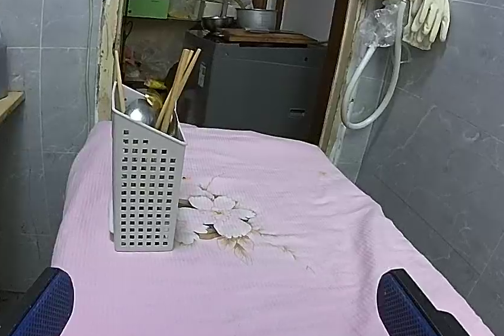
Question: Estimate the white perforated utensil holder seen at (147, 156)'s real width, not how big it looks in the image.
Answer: 7.0 cm

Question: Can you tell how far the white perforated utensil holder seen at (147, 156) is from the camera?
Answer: 35.6 cm

